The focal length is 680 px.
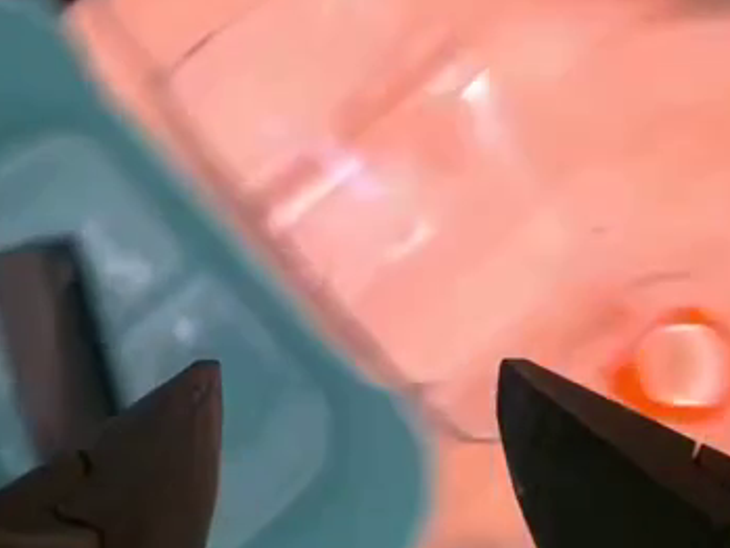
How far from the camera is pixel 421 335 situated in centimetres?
36.7

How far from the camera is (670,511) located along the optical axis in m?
0.068

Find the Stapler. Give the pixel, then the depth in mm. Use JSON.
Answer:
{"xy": [49, 335], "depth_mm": 284}

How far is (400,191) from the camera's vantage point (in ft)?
1.223

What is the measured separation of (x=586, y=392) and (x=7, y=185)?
32.9cm

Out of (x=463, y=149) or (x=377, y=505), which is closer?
(x=377, y=505)

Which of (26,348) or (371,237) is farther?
(371,237)

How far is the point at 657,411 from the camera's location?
364 mm

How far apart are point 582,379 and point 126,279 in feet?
0.816

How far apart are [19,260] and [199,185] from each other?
10.4 cm

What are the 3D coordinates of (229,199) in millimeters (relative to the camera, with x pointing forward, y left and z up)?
(356, 73, 40)

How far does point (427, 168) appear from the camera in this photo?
1.235ft

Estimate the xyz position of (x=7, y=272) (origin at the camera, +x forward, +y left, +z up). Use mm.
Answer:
(280, 156, 0)

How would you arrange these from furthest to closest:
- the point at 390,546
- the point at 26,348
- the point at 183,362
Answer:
the point at 183,362, the point at 26,348, the point at 390,546

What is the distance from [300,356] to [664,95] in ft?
0.834

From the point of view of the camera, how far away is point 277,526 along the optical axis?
0.342m

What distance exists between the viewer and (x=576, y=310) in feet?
1.254

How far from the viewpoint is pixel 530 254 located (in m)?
0.381
